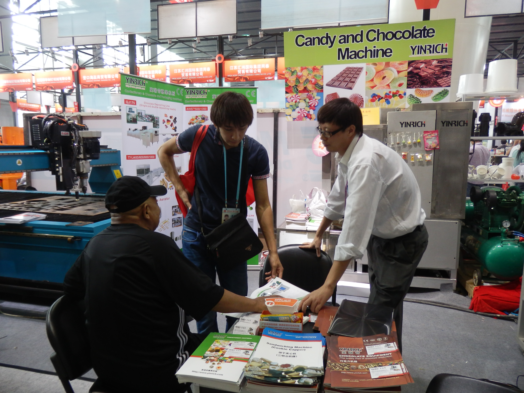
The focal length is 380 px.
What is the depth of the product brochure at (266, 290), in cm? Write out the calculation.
Edges: (223, 314), (309, 292)
Actual size ≈ 39.2 cm
Apparent size = √((309 − 223)² + (314 − 292)²) = 89 px
Distance = focal length × actual size / apparent size = 380 × 39.2 / 89 = 167.4 cm
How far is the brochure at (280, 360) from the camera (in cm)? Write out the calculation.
Edges: (246, 364), (323, 364)
Actual size ≈ 25.3 cm
Apparent size = 323 − 246 = 77 px
Distance = focal length × actual size / apparent size = 380 × 25.3 / 77 = 124.9 cm
